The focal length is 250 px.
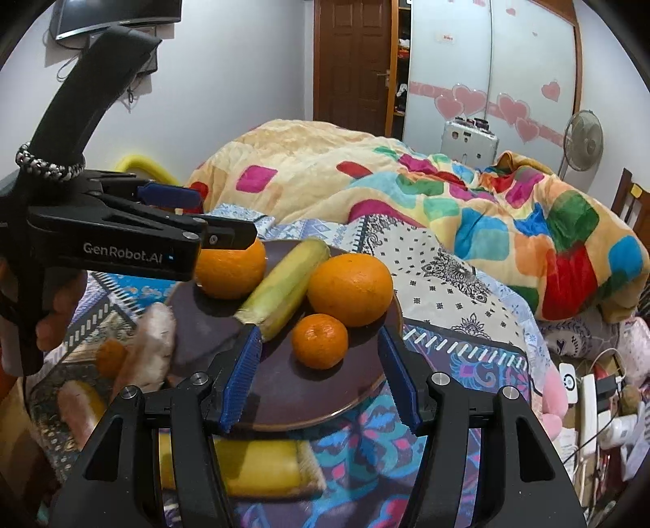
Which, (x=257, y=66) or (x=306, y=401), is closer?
(x=306, y=401)

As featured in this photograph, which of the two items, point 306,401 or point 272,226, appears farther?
point 272,226

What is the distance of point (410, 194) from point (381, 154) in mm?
262

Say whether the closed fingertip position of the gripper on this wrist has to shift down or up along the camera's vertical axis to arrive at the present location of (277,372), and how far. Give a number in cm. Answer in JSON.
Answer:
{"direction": "down", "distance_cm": 3.4}

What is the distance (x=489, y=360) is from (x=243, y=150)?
0.710 m

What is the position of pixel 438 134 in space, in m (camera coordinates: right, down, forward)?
(0.895, -1.000, 1.517)

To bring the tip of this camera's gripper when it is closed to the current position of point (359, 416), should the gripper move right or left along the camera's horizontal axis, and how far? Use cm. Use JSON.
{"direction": "right", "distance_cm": 2.6}

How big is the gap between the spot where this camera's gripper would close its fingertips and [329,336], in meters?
0.022

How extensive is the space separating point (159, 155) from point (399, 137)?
169.1 cm

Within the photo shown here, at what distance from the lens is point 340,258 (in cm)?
18.7

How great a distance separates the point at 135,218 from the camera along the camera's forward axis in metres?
0.076

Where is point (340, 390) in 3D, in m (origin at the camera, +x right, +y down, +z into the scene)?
(0.014, 0.074, 0.141)

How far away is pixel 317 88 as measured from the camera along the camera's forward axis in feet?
7.017

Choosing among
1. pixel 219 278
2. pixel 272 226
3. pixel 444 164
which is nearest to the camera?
pixel 219 278

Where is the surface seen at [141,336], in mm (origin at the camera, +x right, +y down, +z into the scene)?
(-117, 45, 133)

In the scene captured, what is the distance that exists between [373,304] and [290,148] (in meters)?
0.594

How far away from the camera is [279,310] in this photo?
171 mm

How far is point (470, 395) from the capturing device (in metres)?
0.067

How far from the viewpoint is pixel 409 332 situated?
19.3cm

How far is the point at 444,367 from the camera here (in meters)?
0.167

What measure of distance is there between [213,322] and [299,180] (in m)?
0.394

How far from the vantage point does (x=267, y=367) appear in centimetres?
16.4

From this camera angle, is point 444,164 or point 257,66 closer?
point 444,164

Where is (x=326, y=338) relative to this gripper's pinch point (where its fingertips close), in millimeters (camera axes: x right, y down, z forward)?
(4, 5, 20)

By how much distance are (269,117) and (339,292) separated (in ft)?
7.184

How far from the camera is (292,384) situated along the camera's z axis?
0.504 feet

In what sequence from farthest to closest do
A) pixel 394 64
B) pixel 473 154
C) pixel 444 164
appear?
pixel 394 64 → pixel 473 154 → pixel 444 164
